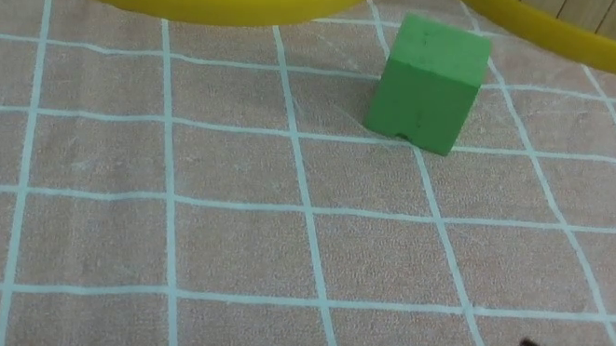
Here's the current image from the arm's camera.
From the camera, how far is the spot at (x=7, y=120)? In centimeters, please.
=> 27.5 centimetres
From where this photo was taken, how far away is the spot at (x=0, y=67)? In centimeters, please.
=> 29.3 centimetres
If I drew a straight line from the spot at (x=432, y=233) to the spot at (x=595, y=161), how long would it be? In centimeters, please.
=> 8.9 centimetres
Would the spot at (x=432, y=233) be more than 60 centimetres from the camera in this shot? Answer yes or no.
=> no
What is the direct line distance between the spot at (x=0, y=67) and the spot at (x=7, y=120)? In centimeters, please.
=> 2.8 centimetres
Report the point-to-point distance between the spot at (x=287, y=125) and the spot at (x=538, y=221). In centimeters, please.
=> 9.4 centimetres
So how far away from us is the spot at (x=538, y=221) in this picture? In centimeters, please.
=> 30.4 centimetres
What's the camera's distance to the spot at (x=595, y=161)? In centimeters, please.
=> 33.8 centimetres
